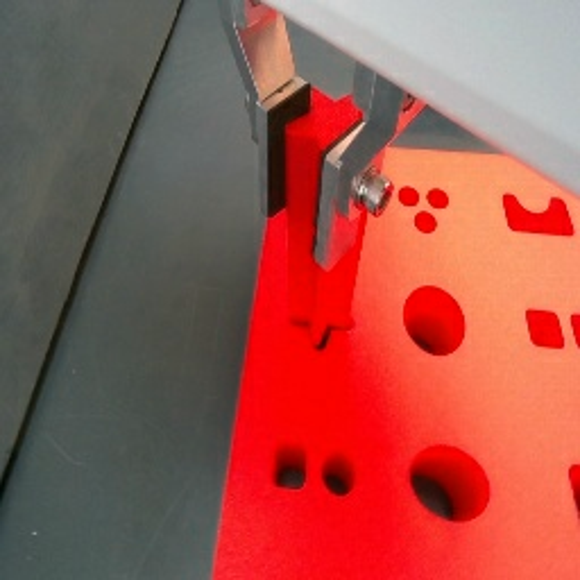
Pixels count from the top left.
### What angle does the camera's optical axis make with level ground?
56 degrees

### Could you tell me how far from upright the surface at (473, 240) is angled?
90 degrees

